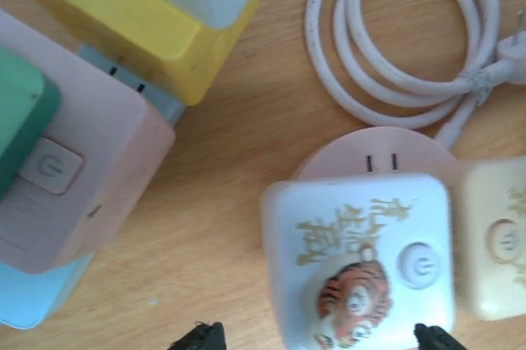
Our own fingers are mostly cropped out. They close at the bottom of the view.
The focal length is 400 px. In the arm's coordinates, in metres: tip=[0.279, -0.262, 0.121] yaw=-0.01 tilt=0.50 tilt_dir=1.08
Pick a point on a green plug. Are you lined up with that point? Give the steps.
Green plug: at (29, 98)
Spot straight below the gripper: (300, 320)
Gap right in the picture ≈ -0.067 m
Gap up in the picture ≈ 0.059 m
Picture right, in the arm's axes = (cos(yaw), sin(yaw)) = (cos(-0.01), sin(-0.01)) = (1.000, -0.010)
Picture up, in the arm's axes = (-sin(yaw), cos(yaw)) = (0.010, 1.000)
Move = gap right × picture right + gap up × picture up = -0.067 × (1.000, -0.010) + 0.059 × (0.010, 1.000) = (-0.066, 0.060) m
New position = tip + move = (0.279, -0.262) + (-0.066, 0.060) = (0.213, -0.202) m
Distance to move = √((-0.066)² + 0.060²) = 0.089 m
Lined up (within 0.02 m)? 0.089 ≥ 0.02, so no
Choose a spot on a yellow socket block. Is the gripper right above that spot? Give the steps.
Yellow socket block: at (110, 12)
Spot straight below the gripper: (300, 320)
Gap right in the picture ≈ -0.054 m
Gap up in the picture ≈ 0.087 m
Picture right, in the arm's axes = (cos(yaw), sin(yaw)) = (cos(-0.01), sin(-0.01)) = (1.000, -0.010)
Picture up, in the arm's axes = (-sin(yaw), cos(yaw)) = (0.010, 1.000)
Move = gap right × picture right + gap up × picture up = -0.054 × (1.000, -0.010) + 0.087 × (0.010, 1.000) = (-0.053, 0.088) m
New position = tip + move = (0.279, -0.262) + (-0.053, 0.088) = (0.226, -0.174) m
Distance to move = √((-0.053)² + 0.088²) = 0.103 m
Lined up (within 0.02 m)? 0.103 ≥ 0.02, so no
